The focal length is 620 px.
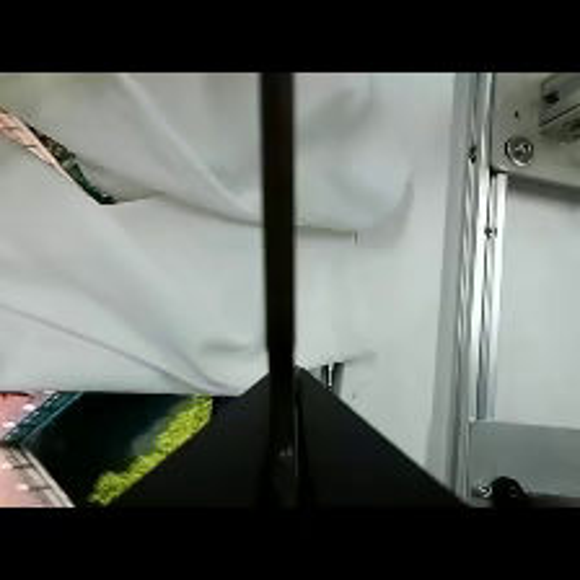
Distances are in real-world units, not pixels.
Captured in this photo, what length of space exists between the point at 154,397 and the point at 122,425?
0.021m

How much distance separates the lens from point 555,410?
38.8 centimetres

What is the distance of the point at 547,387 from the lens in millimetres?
389

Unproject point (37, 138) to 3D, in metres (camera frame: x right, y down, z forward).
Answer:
(-0.121, -0.084, 0.323)

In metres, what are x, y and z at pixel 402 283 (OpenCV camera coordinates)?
(0.080, -0.010, 0.378)

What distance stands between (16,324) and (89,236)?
0.188 ft

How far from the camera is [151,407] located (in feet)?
1.061

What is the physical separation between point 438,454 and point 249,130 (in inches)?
8.60

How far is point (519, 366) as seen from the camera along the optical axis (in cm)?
38.6

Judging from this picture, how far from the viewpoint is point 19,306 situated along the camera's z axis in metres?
0.311

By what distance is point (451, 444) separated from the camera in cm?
37.2

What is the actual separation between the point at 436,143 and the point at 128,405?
24.8cm

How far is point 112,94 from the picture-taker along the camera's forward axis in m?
0.318

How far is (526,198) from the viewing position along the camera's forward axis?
0.400 m

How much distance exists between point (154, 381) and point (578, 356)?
0.269 metres

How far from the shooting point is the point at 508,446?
1.207 ft

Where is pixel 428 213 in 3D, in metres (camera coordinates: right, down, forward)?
(0.099, -0.054, 0.389)

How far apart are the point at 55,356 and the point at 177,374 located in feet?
0.202
